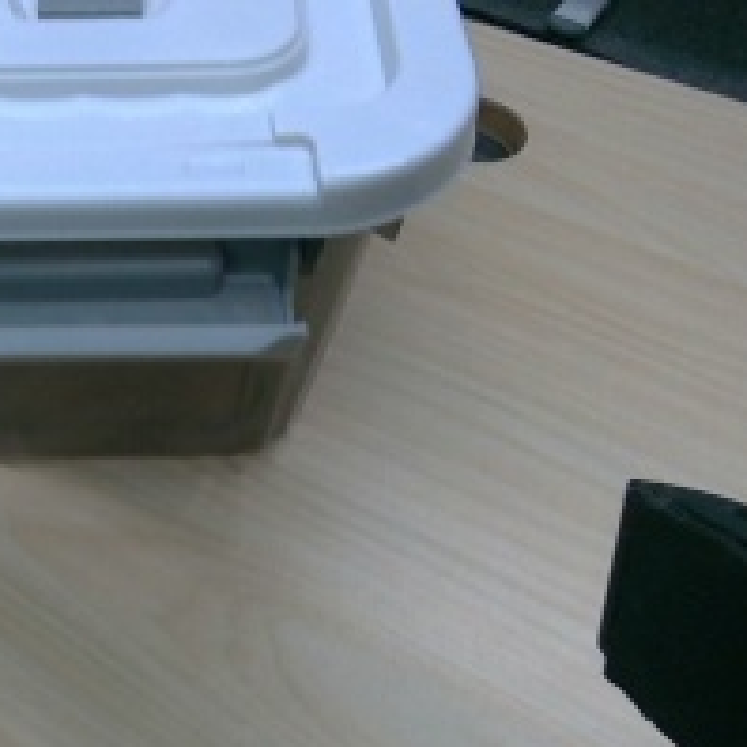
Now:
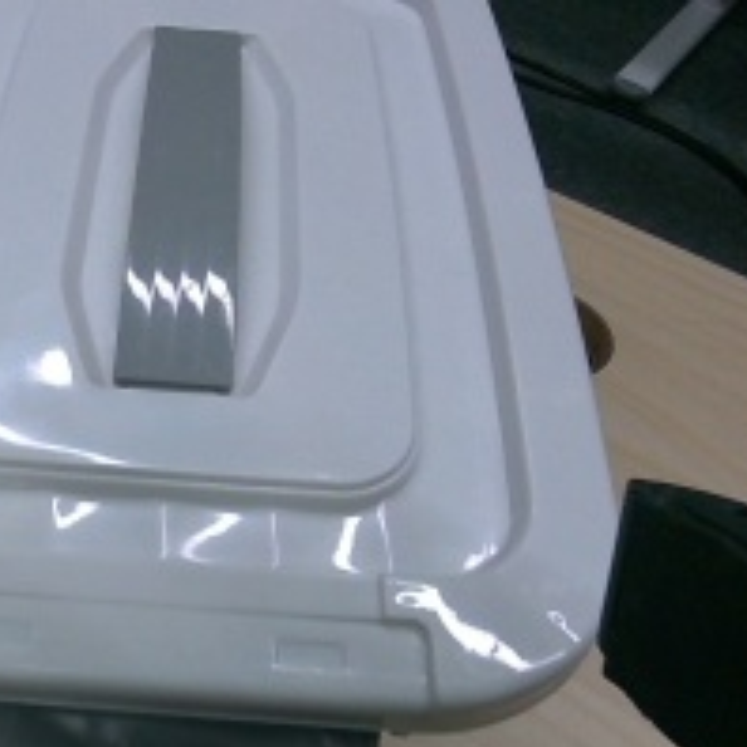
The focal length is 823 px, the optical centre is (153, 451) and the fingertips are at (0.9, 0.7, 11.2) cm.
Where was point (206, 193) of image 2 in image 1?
out of view
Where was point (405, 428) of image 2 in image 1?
[291, 19]
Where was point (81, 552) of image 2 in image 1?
[16, 128]
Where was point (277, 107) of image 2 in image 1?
out of view
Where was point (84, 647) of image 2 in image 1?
[17, 173]
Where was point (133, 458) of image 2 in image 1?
[59, 59]
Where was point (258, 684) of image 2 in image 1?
[170, 194]
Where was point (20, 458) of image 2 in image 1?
out of view
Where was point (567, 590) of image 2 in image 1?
[432, 107]
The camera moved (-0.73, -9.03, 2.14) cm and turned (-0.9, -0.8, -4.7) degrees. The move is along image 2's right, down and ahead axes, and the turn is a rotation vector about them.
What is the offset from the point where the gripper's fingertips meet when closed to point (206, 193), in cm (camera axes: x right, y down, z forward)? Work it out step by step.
In image 1: out of view, so can't triangulate
Depth by eye ≈ 18.9 cm
Right of the camera = (x - centre x) * depth / focal length = (206 - 153) * 18.9 / 823 = 1.2 cm
Down from the camera = (y - centre y) * depth / focal length = (193 - 451) * 18.9 / 823 = -5.9 cm
From the fingertips = (right, down, depth) - fingertips = (1.2, -5.9, 18.9) - (0.9, 0.7, 11.2) = (0.3, -6.6, 7.7) cm
Between the fingers? no
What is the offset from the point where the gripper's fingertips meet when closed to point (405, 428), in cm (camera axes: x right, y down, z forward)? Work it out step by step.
In image 1: (291, 19)
Lens distortion: small
Without the rotation = (291, 19) rotated by (0.9, 0.8, 4.7) degrees = (340, 15)
Shift in y = 15 - 428 = -413 px
Pixels from centre = 15 - 451 = -436 px
Depth = (focal length * move down - pixels from centre * move ahead) / shift = (823 * (-9.03) - (-436) * 2.14) / (-413) = (-7431.69 - (-933.04)) / (-413) = -6498.65 / (-413) = 15.7 cm
Right of the camera = (x - centre x) * depth / focal length = (405 - 153) * 15.7 / 823 = 4.8 cm
Down from the camera = (y - centre y) * depth / focal length = (428 - 451) * 15.7 / 823 = -0.4 cm
From the fingertips = (right, down, depth) - fingertips = (4.8, -0.4, 15.7) - (0.9, 0.7, 11.2) = (3.9, -1.1, 4.5) cm
Between the fingers? no
